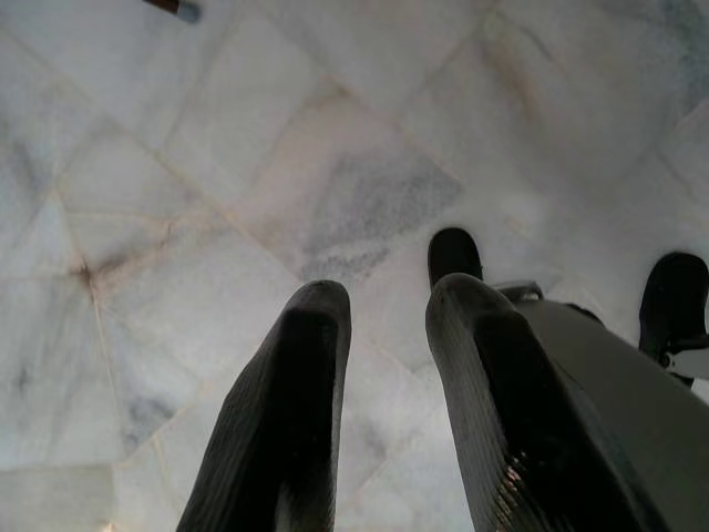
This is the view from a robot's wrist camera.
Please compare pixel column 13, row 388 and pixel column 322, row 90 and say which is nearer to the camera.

Pixel column 322, row 90

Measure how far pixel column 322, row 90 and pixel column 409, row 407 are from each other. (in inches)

Approximately 18.7 in

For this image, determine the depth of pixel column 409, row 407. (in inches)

Approximately 26.2 in

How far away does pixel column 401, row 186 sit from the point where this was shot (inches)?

Approximately 25.1 in

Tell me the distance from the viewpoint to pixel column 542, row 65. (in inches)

Approximately 23.7 in

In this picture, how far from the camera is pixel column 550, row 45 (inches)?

Approximately 23.6 in

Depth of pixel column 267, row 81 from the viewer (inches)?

Approximately 25.5 in

